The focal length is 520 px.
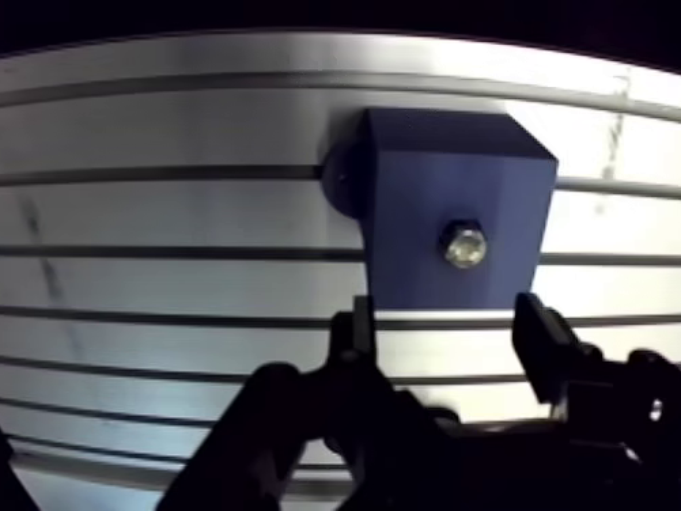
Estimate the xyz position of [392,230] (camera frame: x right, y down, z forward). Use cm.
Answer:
(2.1, -1.0, 21.1)

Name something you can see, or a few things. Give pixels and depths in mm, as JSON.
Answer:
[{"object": "bolt", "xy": [464, 245], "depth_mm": 207}, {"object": "block", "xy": [461, 178], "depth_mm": 200}]

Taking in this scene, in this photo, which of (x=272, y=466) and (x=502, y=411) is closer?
(x=272, y=466)

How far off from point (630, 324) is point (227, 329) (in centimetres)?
28.0

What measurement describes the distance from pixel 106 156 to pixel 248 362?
161mm

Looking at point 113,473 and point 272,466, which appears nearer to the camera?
point 272,466

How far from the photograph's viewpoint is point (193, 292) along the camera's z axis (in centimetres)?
31.1

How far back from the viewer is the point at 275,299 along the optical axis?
31.4 centimetres

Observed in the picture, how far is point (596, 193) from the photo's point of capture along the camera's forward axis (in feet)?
0.91

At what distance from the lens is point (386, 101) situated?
25.4 cm

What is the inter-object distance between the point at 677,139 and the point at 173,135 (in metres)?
0.29

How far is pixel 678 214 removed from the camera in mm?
283

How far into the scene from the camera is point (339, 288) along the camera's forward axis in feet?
1.02

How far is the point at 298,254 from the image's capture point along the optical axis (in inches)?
11.91

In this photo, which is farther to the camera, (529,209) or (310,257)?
(310,257)

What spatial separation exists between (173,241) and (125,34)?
121 mm

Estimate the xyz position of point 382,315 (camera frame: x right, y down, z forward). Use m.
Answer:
(0.026, 0.038, 0.323)

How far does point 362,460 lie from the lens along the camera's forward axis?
0.360 ft
